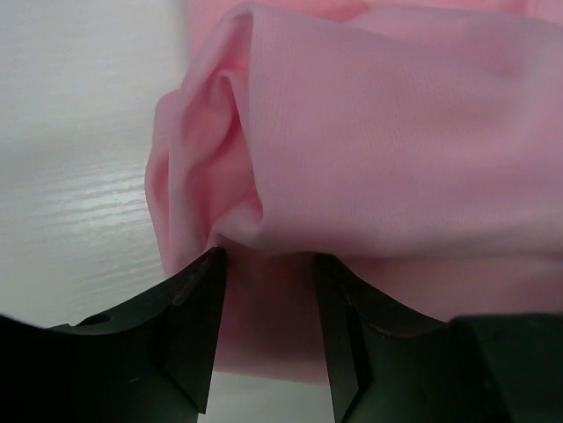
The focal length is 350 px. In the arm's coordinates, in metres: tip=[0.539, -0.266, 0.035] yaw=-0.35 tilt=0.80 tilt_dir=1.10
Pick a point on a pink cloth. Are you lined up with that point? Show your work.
Pink cloth: pixel (385, 137)
Going straight down, the gripper lands at: (270, 253)
Offset right in the picture ~ 0.039 m
Offset up in the picture ~ 0.046 m
Picture right, in the arm's axes = (cos(yaw), sin(yaw)) = (cos(-0.35), sin(-0.35)) = (0.939, -0.343)
Picture up, in the arm's axes = (-sin(yaw), cos(yaw)) = (0.343, 0.939)
Move = offset right * picture right + offset up * picture up = 0.039 * (0.939, -0.343) + 0.046 * (0.343, 0.939) = (0.052, 0.030) m
Goal = tip + move = (0.539, -0.266) + (0.052, 0.030) = (0.591, -0.236) m
Length of the move = sqrt(0.052**2 + 0.030**2) = 0.060 m
Lined up (within 0.02 m)? 0.060 >= 0.02, so no
